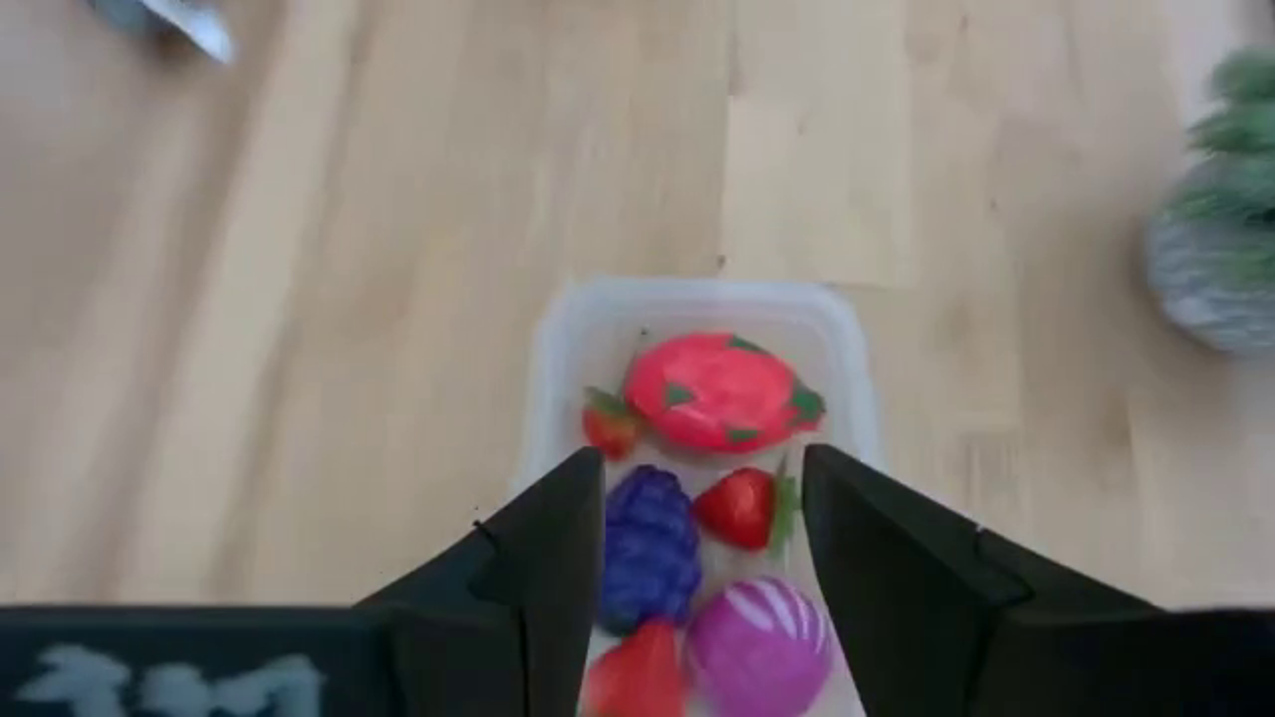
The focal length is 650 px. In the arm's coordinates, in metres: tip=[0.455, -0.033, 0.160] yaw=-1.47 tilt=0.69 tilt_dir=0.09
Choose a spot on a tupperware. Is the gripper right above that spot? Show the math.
Tupperware: at (696, 295)
Spot straight below the gripper: (668, 530)
Error right in the picture: about 0.010 m
Error up in the picture: about 0.083 m
Picture right, in the arm's axes = (cos(yaw), sin(yaw)) = (cos(-1.47), sin(-1.47)) = (0.101, -0.995)
Picture up, in the arm's axes = (-sin(yaw), cos(yaw)) = (0.995, 0.101)
Move = error right * picture right + error up * picture up = 0.010 * (0.101, -0.995) + 0.083 * (0.995, 0.101) = (0.084, -0.002) m
New position = tip + move = (0.455, -0.033) + (0.084, -0.002) = (0.539, -0.035) m
Distance to move = sqrt(0.084^2 + (-0.002)^2) = 0.084 m
Lined up (within 0.02 m)? 0.084 >= 0.02, so no
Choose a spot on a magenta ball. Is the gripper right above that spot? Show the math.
Magenta ball: at (760, 642)
Spot straight below the gripper: (668, 530)
Error right in the picture: about 0.029 m
Error up in the picture: about -0.035 m
Picture right, in the arm's axes = (cos(yaw), sin(yaw)) = (cos(-1.47), sin(-1.47)) = (0.101, -0.995)
Picture up, in the arm's axes = (-sin(yaw), cos(yaw)) = (0.995, 0.101)
Move = error right * picture right + error up * picture up = 0.029 * (0.101, -0.995) + (-0.035) * (0.995, 0.101) = (-0.032, -0.032) m
New position = tip + move = (0.455, -0.033) + (-0.032, -0.032) = (0.423, -0.065) m
Distance to move = sqrt((-0.032)^2 + (-0.032)^2) = 0.045 m
Lined up (within 0.02 m)? 0.045 >= 0.02, so no
